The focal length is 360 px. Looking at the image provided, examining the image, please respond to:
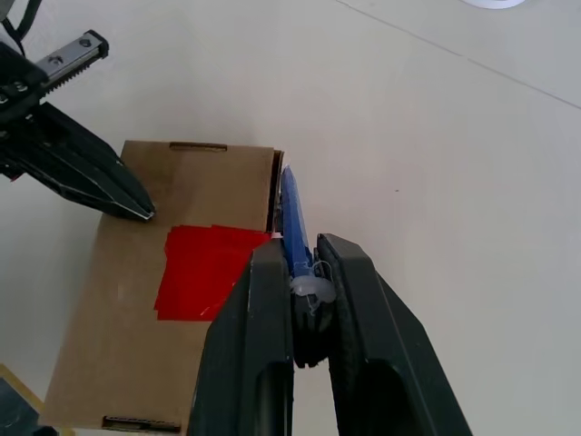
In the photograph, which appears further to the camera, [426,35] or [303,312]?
[426,35]

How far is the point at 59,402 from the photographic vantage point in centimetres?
14.1

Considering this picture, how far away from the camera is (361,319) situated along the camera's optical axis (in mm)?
62

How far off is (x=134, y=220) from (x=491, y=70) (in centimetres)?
32.2

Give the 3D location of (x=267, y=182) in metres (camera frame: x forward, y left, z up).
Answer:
(0.189, 0.008, 0.019)

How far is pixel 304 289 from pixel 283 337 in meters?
0.015

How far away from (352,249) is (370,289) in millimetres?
15

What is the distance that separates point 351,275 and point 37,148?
0.159 meters

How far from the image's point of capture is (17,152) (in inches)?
6.31

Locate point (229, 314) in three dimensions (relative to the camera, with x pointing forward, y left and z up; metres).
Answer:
(0.066, 0.010, -0.018)

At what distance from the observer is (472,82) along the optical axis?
31.0 centimetres

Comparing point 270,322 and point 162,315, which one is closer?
point 270,322

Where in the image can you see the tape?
(205, 268)

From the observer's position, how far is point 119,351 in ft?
0.493

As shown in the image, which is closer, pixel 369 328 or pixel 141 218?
pixel 369 328

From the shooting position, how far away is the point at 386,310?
0.065 meters

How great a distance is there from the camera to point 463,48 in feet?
1.074

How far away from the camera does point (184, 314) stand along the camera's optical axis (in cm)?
15.8
